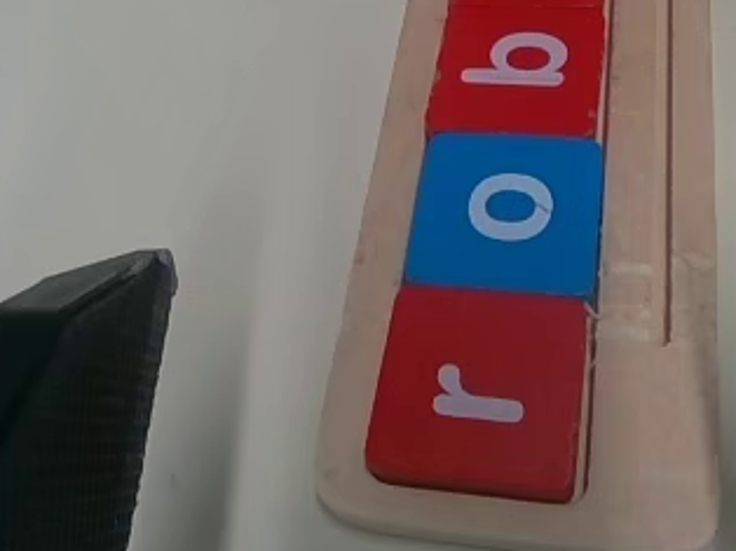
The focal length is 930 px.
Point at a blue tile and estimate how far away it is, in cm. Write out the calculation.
Location: (505, 202)
Edges: (419, 204), (598, 220)
Apparent span = sqrt((598 - 419)^2 + (220 - 204)^2) = 180 px
Actual span: about 2.7 cm
Distance from the camera = focal length * actual span / apparent span = 930 * 2.7 / 180 = 13.9 cm
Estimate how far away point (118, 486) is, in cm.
8.7
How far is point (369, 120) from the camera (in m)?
0.169
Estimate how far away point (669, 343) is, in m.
0.130
